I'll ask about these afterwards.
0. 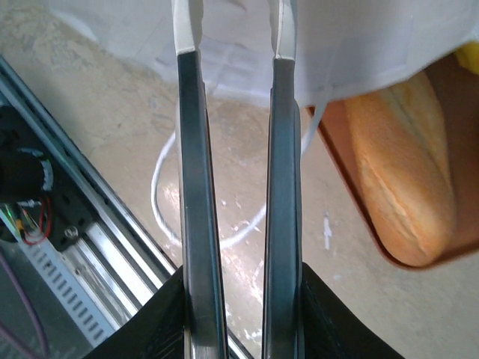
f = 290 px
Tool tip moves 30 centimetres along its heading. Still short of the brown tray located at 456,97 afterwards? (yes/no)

No.

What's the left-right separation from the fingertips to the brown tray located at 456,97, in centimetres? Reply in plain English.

19 centimetres to the right, roughly.

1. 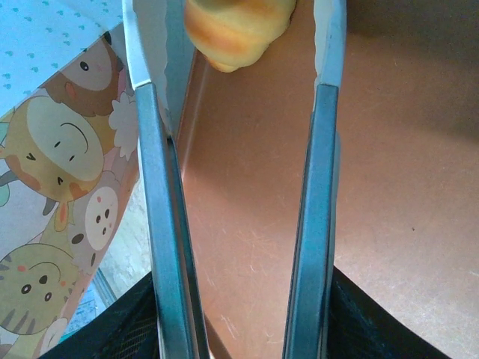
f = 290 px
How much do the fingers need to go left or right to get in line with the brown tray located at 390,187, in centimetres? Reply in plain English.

Just about 7 centimetres to the right.

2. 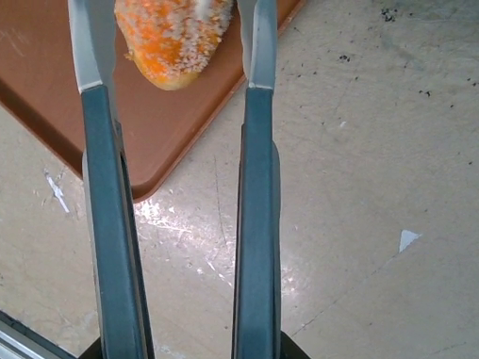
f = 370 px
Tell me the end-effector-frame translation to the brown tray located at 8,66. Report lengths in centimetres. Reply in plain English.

Estimate: 13 centimetres to the left, 5 centimetres up and 21 centimetres forward.

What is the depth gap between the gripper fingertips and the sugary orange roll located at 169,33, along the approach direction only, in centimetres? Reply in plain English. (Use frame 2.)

Roughly 12 centimetres.

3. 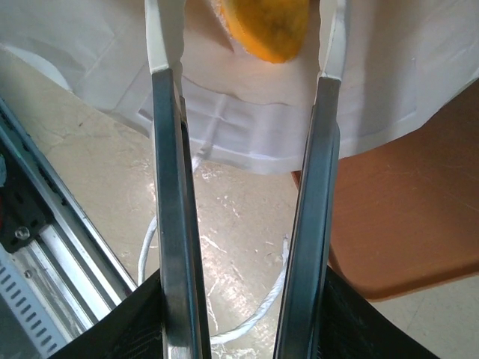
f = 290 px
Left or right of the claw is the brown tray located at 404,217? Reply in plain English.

It's right for the brown tray located at 404,217.

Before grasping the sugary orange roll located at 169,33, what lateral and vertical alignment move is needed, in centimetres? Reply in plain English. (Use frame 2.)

Needs 1 centimetre to the left and 7 centimetres up to point at the sugary orange roll located at 169,33.

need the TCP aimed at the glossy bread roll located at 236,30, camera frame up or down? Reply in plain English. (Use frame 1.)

It has to go up to point at the glossy bread roll located at 236,30.

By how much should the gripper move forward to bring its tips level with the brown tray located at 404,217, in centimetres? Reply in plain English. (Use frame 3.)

15 centimetres from the fingertips.

